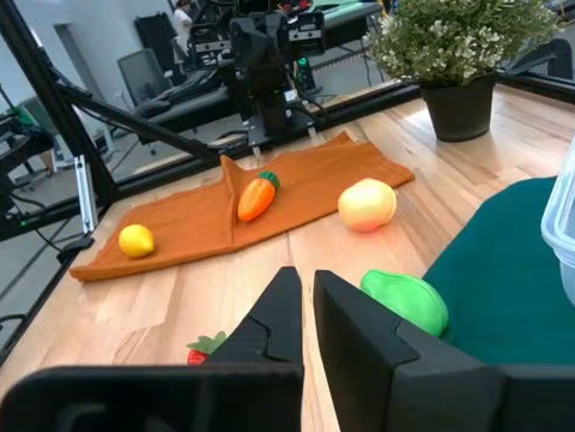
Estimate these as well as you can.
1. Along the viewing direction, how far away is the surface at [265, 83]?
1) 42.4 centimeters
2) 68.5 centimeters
2)
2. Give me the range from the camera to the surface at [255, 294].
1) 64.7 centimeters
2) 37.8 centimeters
2)
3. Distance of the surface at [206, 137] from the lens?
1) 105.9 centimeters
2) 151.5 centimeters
1)
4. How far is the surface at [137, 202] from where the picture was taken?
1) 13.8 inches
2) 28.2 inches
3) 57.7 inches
2)
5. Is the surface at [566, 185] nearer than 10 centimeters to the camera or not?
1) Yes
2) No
2)
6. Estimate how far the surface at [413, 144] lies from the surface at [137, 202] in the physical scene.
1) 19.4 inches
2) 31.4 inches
1)
